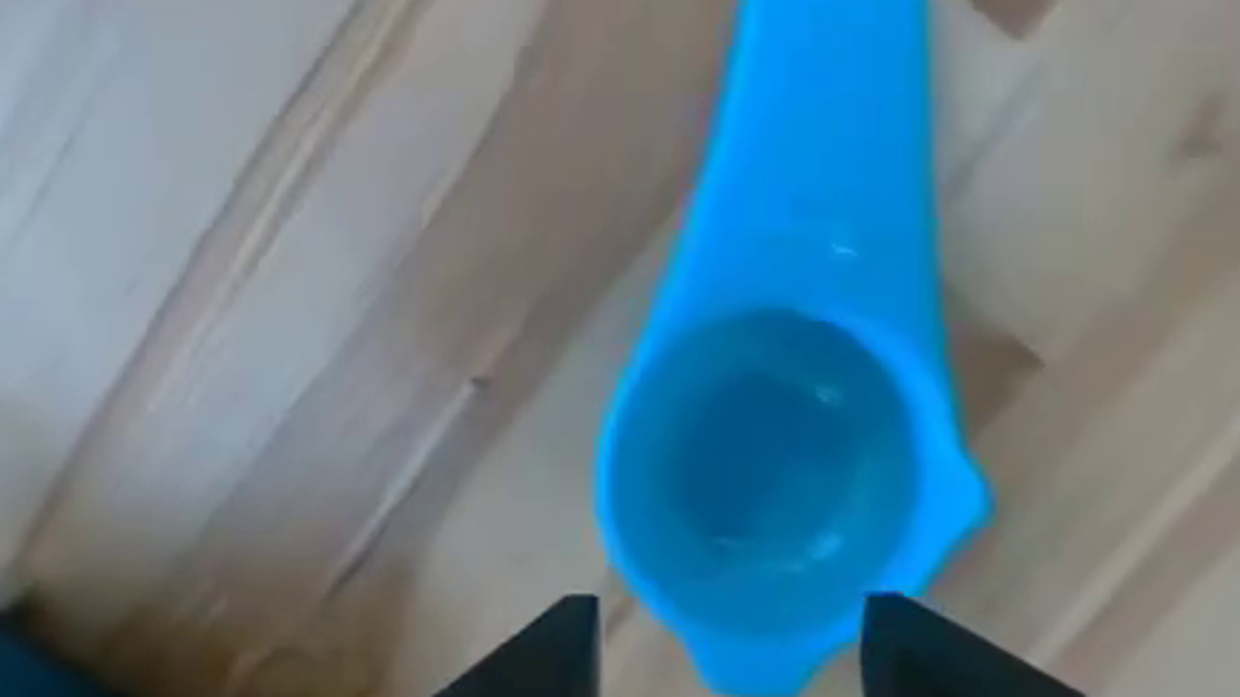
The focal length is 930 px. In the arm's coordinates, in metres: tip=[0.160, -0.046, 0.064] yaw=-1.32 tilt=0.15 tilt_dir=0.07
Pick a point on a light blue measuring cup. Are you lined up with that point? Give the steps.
Light blue measuring cup: pixel (773, 500)
Where the gripper would land: (701, 506)
Offset right in the picture ≈ 0.015 m
Offset up in the picture ≈ 0.000 m
Picture right, in the arm's axes = (cos(yaw), sin(yaw)) = (cos(-1.32), sin(-1.32)) = (0.248, -0.969)
Picture up, in the arm's axes = (-sin(yaw), cos(yaw)) = (0.969, 0.248)
Move = offset right × picture right + offset up × picture up = 0.015 × (0.248, -0.969) + 0.000 × (0.969, 0.248) = (0.004, -0.015) m
Goal = tip + move = (0.160, -0.046) + (0.004, -0.015) = (0.164, -0.061) m
Length of the move = √(0.004² + (-0.015)²) = 0.016 m
Lined up (within 0.02 m)? 0.016 < 0.02, so yes
